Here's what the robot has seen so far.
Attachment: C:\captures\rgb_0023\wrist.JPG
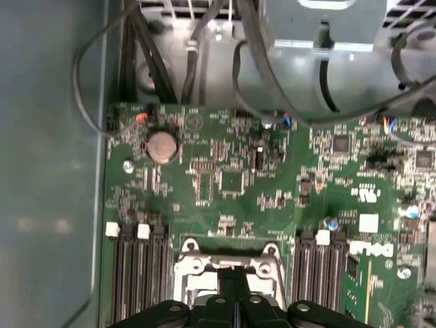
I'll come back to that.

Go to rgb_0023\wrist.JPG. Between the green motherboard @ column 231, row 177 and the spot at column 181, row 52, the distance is 10.2 centimetres.
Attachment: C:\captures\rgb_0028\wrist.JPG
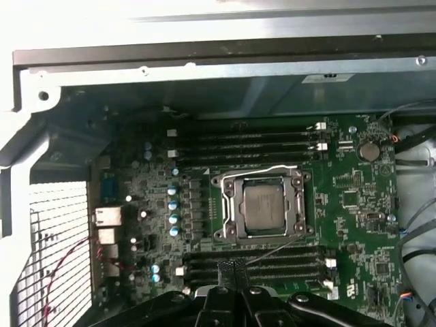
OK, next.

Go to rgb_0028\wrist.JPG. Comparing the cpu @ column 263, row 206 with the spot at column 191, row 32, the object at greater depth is the cpu @ column 263, row 206.
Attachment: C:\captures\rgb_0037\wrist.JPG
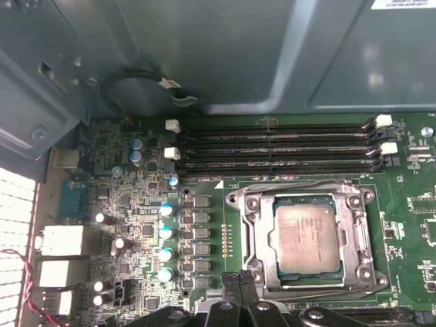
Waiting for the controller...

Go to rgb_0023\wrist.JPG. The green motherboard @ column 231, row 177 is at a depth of 19.0 centimetres.
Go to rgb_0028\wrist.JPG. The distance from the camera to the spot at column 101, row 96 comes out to 18.7 centimetres.
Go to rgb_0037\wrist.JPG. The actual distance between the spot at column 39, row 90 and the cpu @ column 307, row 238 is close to 17.2 centimetres.
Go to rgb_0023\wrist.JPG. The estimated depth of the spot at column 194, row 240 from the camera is 18.9 centimetres.
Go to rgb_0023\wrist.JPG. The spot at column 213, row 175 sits 19.0 centimetres from the camera.
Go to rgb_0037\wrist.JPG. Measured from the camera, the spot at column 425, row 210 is 20.8 centimetres away.
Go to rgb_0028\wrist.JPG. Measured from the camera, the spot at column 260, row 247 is 27.7 centimetres away.
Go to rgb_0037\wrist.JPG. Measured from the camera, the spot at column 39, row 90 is 14.1 centimetres away.
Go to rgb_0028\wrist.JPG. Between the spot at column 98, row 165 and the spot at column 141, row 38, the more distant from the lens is the spot at column 98, row 165.
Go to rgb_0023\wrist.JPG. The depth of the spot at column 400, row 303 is 18.9 centimetres.
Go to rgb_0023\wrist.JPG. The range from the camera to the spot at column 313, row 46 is 10.8 centimetres.
